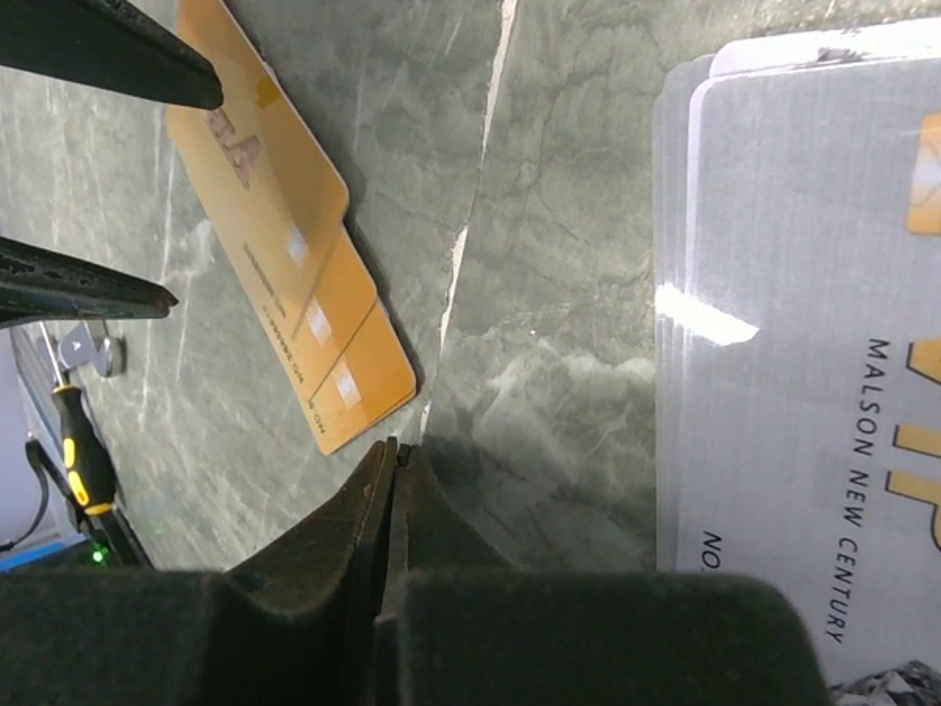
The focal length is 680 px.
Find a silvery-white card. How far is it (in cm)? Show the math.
Location: (874, 469)
Edges: (872, 64), (872, 672)
Size in pixels = 672 - 64 = 608 px
True size ~ 6.8 cm
Depth = focal length * true size / size in pixels = 680 * 6.8 / 608 = 7.6 cm
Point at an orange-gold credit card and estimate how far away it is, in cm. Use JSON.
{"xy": [272, 191], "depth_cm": 16.7}
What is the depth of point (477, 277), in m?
0.123
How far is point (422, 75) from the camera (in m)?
0.120
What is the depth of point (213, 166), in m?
0.194
